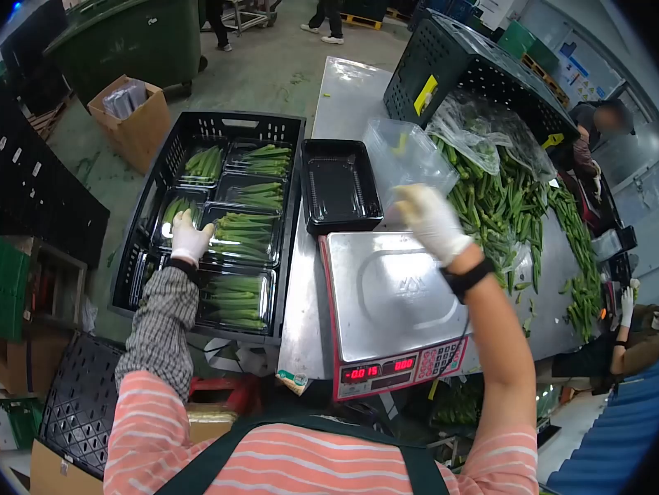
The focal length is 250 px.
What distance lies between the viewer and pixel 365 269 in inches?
16.84

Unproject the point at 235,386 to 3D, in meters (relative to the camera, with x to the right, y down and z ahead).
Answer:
(-0.417, 0.630, 0.957)

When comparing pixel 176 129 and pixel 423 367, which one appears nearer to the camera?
pixel 423 367

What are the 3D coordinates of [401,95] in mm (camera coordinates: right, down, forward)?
(227, -468, 655)

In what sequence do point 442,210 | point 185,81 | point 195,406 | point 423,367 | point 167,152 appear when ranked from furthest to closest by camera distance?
point 185,81, point 195,406, point 167,152, point 423,367, point 442,210

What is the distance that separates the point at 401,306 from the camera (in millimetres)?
424

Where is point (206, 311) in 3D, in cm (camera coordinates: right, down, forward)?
(-27.9, 14.6, 51.6)

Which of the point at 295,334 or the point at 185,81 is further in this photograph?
the point at 185,81

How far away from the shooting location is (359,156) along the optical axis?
1.792 feet

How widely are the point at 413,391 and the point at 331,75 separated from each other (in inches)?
60.52

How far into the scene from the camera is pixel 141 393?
19.0 cm

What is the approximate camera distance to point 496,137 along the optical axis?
56.7cm

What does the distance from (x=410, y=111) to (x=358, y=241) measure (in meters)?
0.448

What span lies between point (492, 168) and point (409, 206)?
376 mm

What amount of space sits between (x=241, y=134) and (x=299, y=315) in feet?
1.842

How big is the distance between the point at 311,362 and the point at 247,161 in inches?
22.95

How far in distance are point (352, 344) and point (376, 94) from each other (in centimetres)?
81.1

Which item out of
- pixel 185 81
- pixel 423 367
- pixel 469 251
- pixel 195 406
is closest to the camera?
pixel 469 251

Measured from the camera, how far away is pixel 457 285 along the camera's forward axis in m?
0.307

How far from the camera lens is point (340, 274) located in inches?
16.18

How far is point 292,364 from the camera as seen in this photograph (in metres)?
0.448

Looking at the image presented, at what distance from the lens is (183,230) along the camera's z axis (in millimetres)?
400

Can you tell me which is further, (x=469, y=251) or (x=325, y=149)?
(x=325, y=149)
